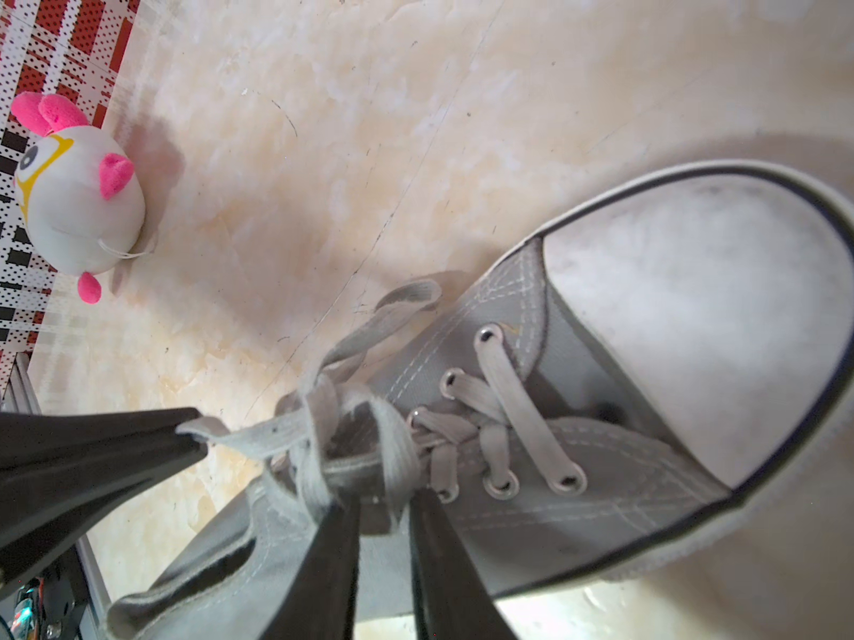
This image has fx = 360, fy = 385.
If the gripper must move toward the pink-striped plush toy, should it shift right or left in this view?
Left
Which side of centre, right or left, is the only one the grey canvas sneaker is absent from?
Left
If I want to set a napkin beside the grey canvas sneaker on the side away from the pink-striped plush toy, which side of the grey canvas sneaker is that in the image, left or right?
Right
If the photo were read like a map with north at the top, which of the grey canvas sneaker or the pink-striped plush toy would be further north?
The pink-striped plush toy
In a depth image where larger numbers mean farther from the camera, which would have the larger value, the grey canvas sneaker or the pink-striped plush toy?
The pink-striped plush toy
